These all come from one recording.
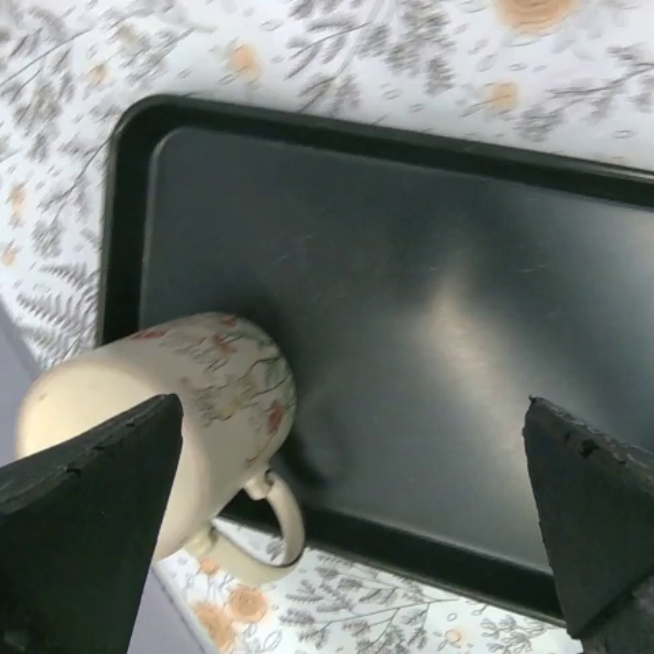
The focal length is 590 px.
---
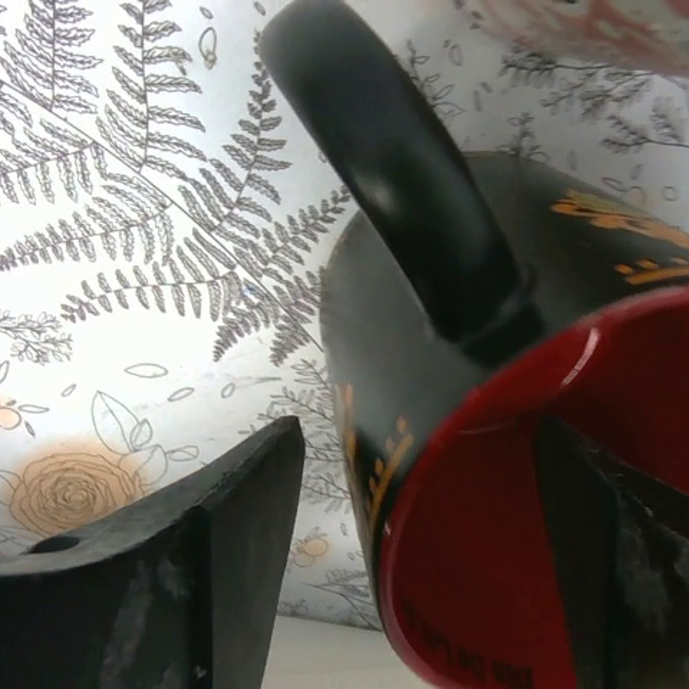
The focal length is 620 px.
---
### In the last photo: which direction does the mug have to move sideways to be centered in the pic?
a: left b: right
a

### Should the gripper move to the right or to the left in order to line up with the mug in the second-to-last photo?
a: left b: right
a

